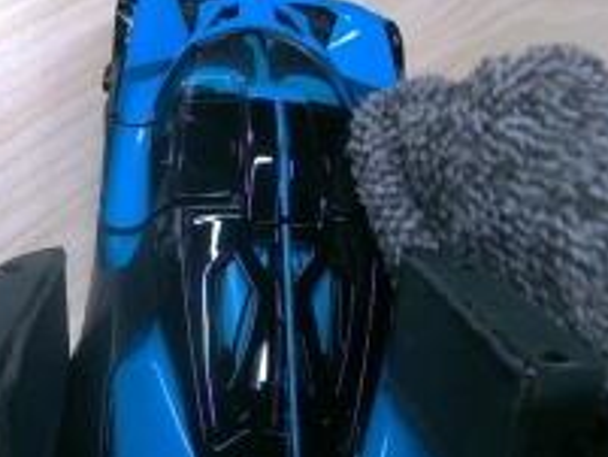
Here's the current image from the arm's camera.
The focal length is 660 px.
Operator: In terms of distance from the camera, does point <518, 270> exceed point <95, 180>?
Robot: no
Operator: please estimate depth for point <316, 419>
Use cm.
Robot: Somewhere near 10.0 cm.
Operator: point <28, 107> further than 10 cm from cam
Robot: yes
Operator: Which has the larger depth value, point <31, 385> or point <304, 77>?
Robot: I think point <304, 77>.
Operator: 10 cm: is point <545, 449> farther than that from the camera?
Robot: no
